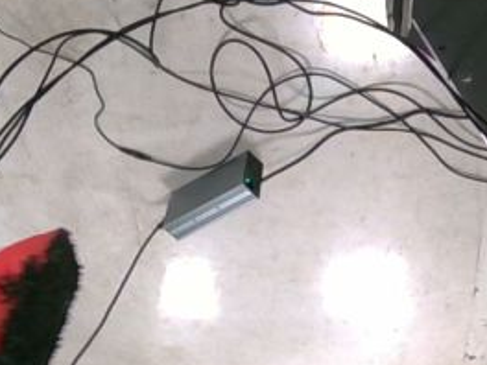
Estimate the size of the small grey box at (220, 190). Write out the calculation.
True size ≈ 22.5 cm
Endpoints: (162, 223), (263, 167)
Size in the image = √((263 − 162)² + (223 − 167)²) = 115 px
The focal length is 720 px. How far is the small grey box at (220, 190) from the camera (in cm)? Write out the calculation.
Depth = focal length × true size / size in the image = 720 × 22.5 / 115 = 140.9 cm
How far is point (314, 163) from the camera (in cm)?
144.8
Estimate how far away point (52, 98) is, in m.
1.36
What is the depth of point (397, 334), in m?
1.77
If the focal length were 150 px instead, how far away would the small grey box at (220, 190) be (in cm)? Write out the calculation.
Depth = focal length × true size / size in the image = 150 × 22.5 / 115 = 29.3 cm
